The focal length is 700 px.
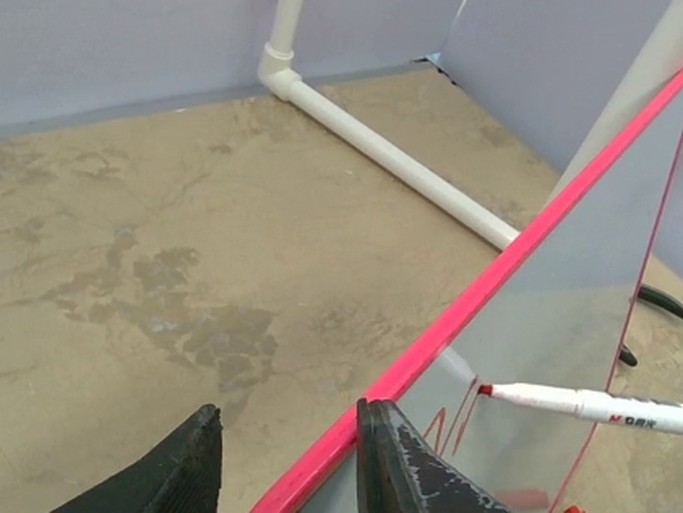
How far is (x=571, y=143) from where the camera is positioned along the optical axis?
91.0cm

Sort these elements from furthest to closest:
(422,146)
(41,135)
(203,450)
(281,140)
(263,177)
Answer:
1. (422,146)
2. (281,140)
3. (263,177)
4. (41,135)
5. (203,450)

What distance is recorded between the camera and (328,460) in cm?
14.6

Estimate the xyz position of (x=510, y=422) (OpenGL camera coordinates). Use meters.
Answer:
(0.066, -0.065, -0.270)

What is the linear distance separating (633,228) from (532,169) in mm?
539

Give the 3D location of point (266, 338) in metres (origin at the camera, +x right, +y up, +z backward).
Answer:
(-0.059, -0.064, -0.542)

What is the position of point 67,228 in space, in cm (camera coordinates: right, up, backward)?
(-21.9, 2.2, -55.6)

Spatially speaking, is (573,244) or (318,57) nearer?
(573,244)

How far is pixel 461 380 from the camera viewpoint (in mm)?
205

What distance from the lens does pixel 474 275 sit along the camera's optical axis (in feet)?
2.250

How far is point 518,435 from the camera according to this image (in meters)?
0.286

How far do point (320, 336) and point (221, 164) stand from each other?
0.216 metres

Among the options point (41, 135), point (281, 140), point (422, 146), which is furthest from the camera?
point (422, 146)

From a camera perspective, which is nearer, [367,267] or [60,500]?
[60,500]

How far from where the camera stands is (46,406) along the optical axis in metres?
0.441

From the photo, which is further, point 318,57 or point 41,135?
point 318,57

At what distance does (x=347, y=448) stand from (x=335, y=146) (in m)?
0.632

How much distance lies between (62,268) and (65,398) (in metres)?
0.117

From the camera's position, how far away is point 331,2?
82.4 cm

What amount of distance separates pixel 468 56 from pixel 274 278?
0.567m

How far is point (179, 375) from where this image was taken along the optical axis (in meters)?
0.491

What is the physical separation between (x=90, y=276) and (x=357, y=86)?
0.462m

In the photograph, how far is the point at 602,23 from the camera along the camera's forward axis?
2.786ft
